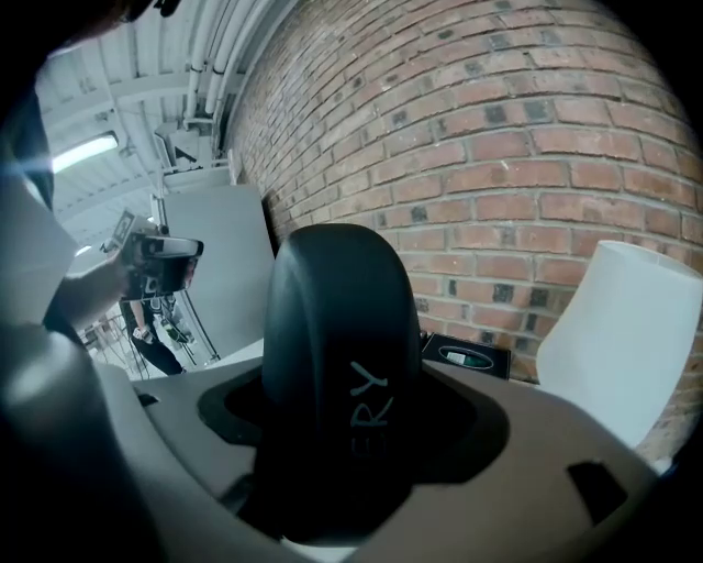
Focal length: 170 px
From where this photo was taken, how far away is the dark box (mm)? 324 mm.
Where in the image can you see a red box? I can't answer that: there isn't a red box in the photo.
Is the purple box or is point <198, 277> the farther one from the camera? This image doesn't seem to have a purple box in it.
